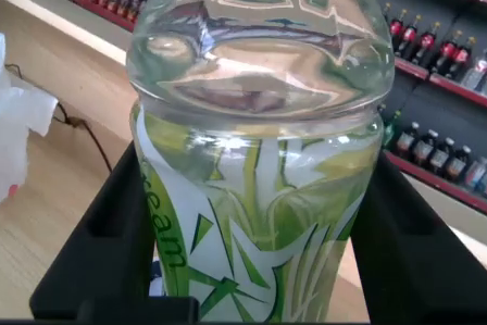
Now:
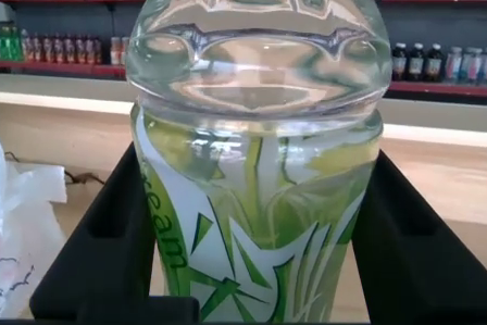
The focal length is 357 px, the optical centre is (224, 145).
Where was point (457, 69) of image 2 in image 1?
[477, 178]
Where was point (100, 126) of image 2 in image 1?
[113, 78]
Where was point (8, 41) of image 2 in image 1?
out of view
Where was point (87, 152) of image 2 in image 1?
[90, 98]
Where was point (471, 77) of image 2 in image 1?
out of view
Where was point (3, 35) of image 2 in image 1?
out of view
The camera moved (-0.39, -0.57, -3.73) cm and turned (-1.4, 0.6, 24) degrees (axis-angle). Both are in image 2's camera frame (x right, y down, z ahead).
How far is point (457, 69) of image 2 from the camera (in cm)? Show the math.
Match in image 1: (477, 178)
Lens distortion: small
Without the rotation = (477, 178) rotated by (1.4, -0.6, -24) degrees = (462, 65)
Parallax in x = 462 - 457 = 5 px, too small to triangulate
Estimated depth ~ 159.2 cm
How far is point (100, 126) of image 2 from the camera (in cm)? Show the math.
Match in image 1: (113, 78)
Lens distortion: small
Without the rotation = (113, 78) rotated by (1.4, -0.6, -24) degrees = (89, 121)
Parallax in x = 89 - 100 = -11 px
Pixels from centre = 89 - 224 = -135 px
Depth = (focal length * move right - pixels from centre * move ahead) / parallax = (357 * (-0.39) - (-135) * (-3.73)) / (-11) = (-139.23 - 503.55) / (-11) = -642.78 / (-11) = 58.4 cm
